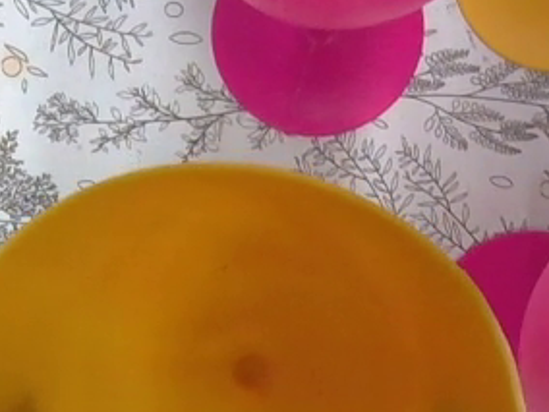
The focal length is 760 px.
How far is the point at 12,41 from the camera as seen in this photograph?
0.919 ft

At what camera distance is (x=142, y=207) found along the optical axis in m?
0.115

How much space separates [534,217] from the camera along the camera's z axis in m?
0.271

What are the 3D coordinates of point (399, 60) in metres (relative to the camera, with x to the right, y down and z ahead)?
(0.043, -0.050, 0.277)

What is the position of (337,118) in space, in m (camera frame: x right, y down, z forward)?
(0.022, -0.030, 0.274)

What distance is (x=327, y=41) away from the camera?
27.5 cm

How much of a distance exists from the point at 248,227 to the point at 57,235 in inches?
1.18

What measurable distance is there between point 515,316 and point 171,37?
156 millimetres

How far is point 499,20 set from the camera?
0.914 ft

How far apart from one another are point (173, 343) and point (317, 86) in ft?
0.501

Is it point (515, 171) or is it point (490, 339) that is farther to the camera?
point (515, 171)

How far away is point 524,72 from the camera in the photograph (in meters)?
0.278

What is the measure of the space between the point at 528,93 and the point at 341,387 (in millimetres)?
174

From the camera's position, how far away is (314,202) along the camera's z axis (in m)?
0.110

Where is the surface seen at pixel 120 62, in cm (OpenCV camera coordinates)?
(-5.5, -5.1, 27.9)

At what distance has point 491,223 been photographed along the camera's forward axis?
27.1 centimetres

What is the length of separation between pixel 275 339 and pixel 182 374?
19 mm

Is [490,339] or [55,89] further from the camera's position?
[55,89]

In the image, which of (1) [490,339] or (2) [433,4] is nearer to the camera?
(1) [490,339]

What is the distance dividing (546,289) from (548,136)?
5.35 inches

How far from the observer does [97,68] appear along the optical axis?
0.914ft
